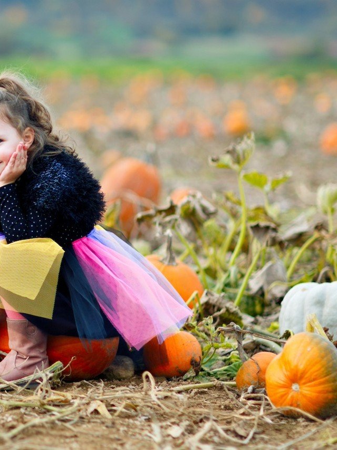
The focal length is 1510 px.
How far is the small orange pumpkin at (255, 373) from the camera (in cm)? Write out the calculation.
Endpoints: (237, 388), (275, 354)
Actual span: about 19.9 cm
Span in pixels = sqrt((275 - 237)^2 + (388 - 354)^2) = 51 px
Depth = focal length * actual span / span in pixels = 1510 * 19.9 / 51 = 589.2 cm
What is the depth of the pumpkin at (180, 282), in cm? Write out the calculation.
Endpoints: (147, 255), (193, 308)
Actual span: about 35.6 cm
Span in pixels = sqrt((193 - 147)^2 + (308 - 255)^2) = 70 px
Depth = focal length * actual span / span in pixels = 1510 * 35.6 / 70 = 767.9 cm
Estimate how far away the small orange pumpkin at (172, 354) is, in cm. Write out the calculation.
Endpoints: (143, 354), (201, 354)
Actual span: about 24.4 cm
Span in pixels = 201 - 143 = 58 px
Depth = focal length * actual span / span in pixels = 1510 * 24.4 / 58 = 635.2 cm
